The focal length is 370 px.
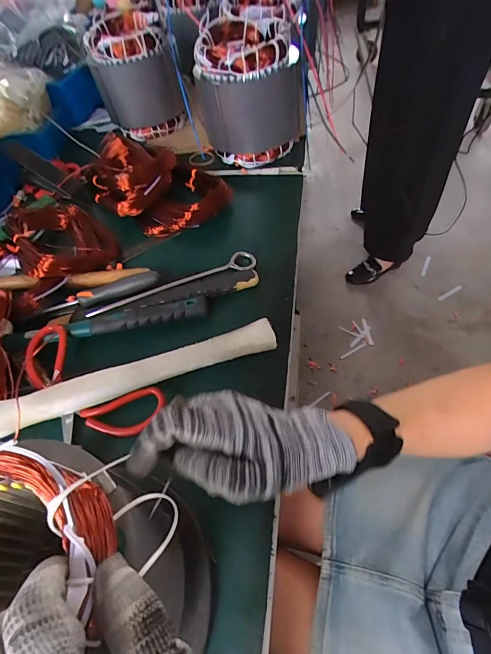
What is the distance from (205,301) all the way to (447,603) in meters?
0.40

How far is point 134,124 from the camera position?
0.69m

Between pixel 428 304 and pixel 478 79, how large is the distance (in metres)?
0.70

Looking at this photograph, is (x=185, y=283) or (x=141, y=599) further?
(x=185, y=283)

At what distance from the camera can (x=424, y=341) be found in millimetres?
1263

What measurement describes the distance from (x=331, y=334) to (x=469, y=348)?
0.47m

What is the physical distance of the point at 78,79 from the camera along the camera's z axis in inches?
28.19

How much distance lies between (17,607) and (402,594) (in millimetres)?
387

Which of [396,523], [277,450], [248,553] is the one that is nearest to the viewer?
[277,450]

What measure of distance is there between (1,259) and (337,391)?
0.96 m

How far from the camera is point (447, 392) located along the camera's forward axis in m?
0.32

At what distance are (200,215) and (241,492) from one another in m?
0.42

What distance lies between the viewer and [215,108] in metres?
0.53

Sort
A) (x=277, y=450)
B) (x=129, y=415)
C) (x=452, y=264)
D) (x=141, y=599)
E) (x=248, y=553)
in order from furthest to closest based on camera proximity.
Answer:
(x=452, y=264) → (x=129, y=415) → (x=248, y=553) → (x=277, y=450) → (x=141, y=599)

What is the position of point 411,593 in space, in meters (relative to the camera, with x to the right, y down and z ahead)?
(0.173, 0.277, 0.383)

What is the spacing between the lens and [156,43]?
0.59 meters

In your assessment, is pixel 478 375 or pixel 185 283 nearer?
pixel 478 375

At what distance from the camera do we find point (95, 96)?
0.73 meters

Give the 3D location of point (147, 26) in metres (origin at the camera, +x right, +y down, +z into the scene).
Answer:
(-0.160, -0.491, 0.602)

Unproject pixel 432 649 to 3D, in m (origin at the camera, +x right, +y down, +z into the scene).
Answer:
(0.180, 0.312, 0.356)

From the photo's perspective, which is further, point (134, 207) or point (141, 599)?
point (134, 207)

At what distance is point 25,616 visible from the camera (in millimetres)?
136

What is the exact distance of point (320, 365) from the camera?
122.0cm
